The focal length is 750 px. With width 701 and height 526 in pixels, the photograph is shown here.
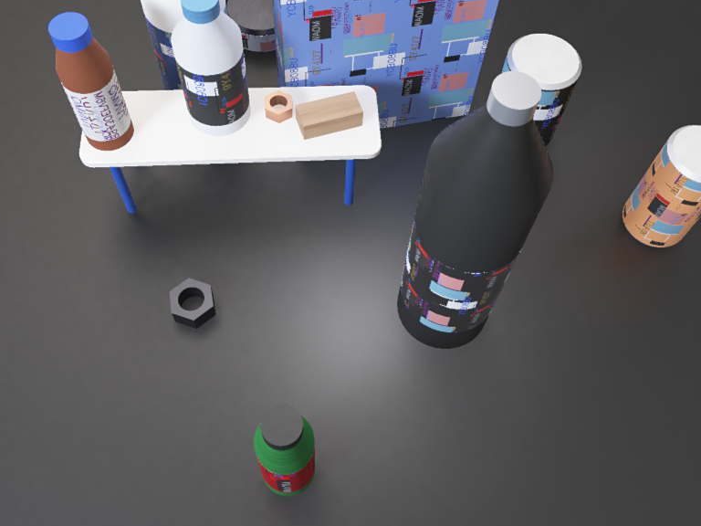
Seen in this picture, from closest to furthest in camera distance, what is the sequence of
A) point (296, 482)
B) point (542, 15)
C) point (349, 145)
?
point (296, 482)
point (349, 145)
point (542, 15)

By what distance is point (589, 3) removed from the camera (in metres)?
0.928

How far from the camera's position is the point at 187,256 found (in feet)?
2.426

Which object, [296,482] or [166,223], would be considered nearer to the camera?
[296,482]

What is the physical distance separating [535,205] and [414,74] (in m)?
0.302

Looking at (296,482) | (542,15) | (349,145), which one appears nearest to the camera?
(296,482)

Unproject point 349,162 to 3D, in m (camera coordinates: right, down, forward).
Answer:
(-0.001, -0.096, 0.708)

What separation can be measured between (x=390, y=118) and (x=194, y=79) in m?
0.251

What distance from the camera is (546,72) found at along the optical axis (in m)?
0.725

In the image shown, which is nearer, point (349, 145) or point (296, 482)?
point (296, 482)

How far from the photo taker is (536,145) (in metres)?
0.480

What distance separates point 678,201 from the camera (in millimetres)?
690

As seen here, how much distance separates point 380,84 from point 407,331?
0.830 ft

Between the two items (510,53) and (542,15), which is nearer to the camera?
(510,53)

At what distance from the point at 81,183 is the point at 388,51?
1.127 feet

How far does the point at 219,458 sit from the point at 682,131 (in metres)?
0.509

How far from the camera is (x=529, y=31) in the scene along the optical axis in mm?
901

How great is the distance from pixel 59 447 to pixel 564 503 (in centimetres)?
43.8

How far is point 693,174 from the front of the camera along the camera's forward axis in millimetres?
660

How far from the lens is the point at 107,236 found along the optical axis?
0.747 metres

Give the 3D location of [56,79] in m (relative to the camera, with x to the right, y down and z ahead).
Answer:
(-0.332, -0.206, 0.839)

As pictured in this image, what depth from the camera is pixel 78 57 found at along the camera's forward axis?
1.926 ft

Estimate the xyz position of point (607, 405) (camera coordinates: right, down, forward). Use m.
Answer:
(0.235, 0.131, 0.682)
